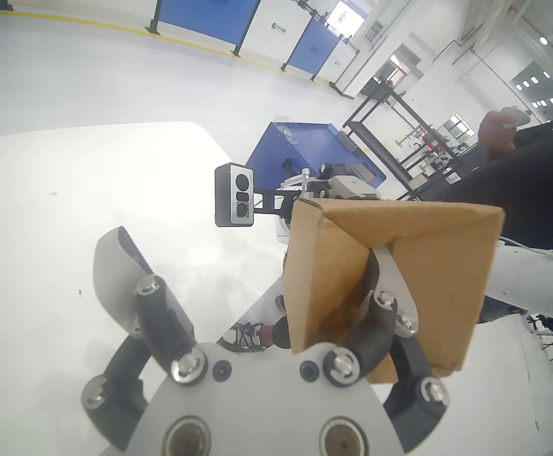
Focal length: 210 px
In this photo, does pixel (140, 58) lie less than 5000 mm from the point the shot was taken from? Yes
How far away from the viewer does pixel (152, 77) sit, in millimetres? Looks like 1912 mm.
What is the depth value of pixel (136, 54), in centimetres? Depth: 199.1 cm.
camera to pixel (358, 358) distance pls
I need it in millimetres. Its depth is about 62 mm.
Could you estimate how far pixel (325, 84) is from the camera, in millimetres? Roughly 5283 mm from the viewpoint.
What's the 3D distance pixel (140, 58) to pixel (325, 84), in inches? It's about 188.4 in.
